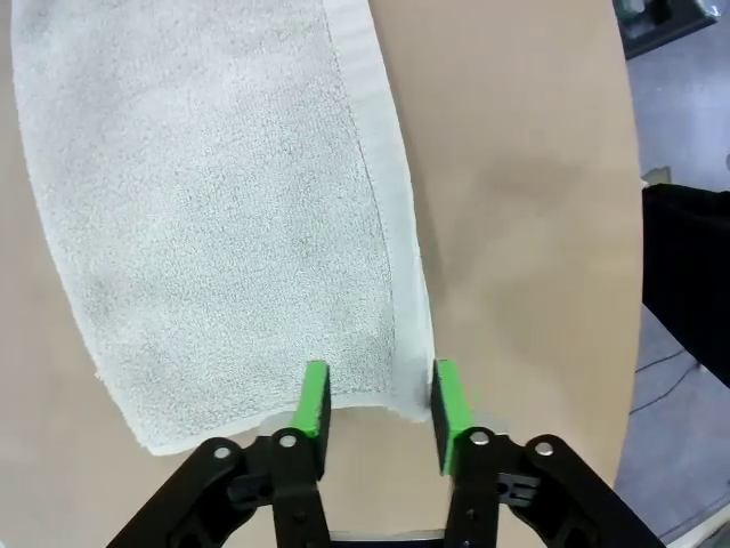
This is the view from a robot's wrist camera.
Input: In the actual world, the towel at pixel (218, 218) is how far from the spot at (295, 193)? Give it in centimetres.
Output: My estimate is 3.6 centimetres.
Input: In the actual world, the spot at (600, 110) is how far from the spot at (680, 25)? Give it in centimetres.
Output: My estimate is 93.2 centimetres.
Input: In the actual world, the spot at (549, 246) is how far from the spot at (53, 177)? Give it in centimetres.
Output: My estimate is 24.7 centimetres.
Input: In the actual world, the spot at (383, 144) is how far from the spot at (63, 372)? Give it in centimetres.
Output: My estimate is 21.2 centimetres.
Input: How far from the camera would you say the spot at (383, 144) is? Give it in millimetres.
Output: I'd say 167 millimetres.
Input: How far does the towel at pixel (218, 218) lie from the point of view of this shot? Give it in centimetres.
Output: Roughly 17.2 centimetres.
